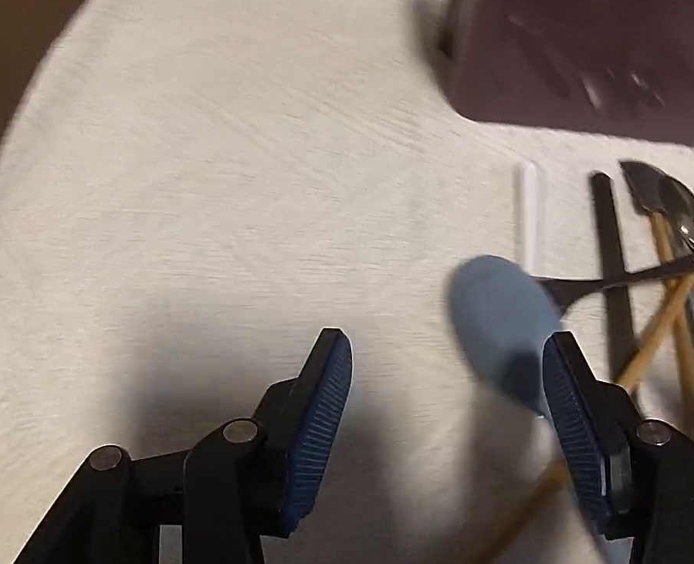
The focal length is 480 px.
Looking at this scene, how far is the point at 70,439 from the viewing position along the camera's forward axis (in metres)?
0.123

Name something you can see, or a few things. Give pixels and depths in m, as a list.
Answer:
- white cloth (195, 172): 0.172 m

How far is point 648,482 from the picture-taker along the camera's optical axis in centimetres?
6.0

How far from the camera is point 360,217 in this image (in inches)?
6.61

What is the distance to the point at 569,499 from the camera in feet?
0.401

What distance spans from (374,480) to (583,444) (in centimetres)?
6.7

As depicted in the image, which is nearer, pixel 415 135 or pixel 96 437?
pixel 96 437

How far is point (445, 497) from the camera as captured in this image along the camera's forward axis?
124mm

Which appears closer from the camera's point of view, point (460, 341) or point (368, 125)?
point (460, 341)

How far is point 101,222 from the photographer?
15.9 centimetres

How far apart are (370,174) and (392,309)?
5.6 centimetres

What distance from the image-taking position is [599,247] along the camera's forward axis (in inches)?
6.64

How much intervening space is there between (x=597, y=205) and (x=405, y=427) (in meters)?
0.123

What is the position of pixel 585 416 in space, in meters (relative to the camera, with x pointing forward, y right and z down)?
(0.076, 0.041, 0.026)

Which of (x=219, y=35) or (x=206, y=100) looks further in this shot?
(x=219, y=35)

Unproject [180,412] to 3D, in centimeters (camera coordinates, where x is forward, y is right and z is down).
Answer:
(13.1, -5.0, 3.9)

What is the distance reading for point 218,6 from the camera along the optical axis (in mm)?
230

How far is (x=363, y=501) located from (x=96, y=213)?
13.3 centimetres
